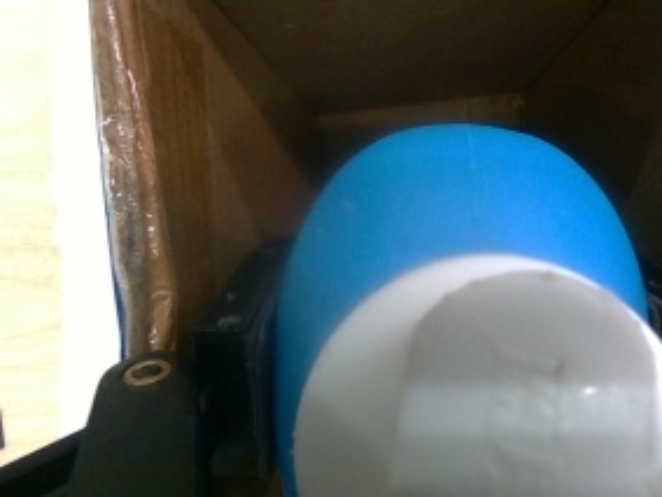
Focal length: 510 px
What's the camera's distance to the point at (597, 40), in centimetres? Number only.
12.4
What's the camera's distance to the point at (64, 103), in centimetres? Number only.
26.8
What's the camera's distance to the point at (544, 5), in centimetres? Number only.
12.4
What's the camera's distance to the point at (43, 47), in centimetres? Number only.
27.2
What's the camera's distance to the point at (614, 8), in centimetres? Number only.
10.6
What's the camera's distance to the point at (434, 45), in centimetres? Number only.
14.9
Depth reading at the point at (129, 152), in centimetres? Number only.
7.8
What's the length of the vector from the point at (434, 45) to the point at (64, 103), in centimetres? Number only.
20.3
